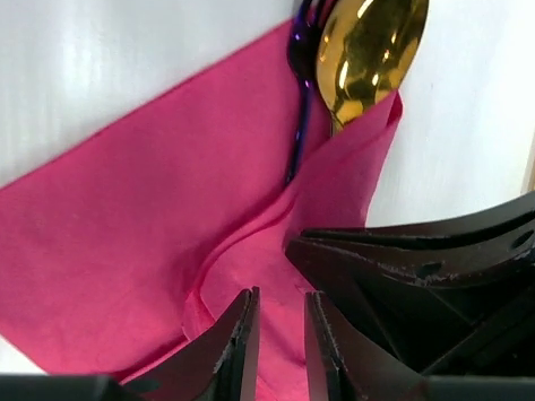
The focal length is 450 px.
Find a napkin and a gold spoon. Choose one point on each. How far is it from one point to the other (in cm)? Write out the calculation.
Napkin: at (110, 255), depth ≈ 17.5 cm
Gold spoon: at (376, 24), depth ≈ 17.5 cm
Gap in the image plane ≈ 14.0 cm
Depth gap = 17.5 - 17.5 = 0.0 cm
Total distance = √(gap in the image plane² + depth gap²) = √(14.0² + 0.0²) = 14.0 cm
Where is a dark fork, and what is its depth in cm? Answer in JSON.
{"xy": [308, 24], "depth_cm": 18.1}
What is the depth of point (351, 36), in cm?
17.5
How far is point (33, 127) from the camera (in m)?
0.149
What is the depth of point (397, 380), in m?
0.076
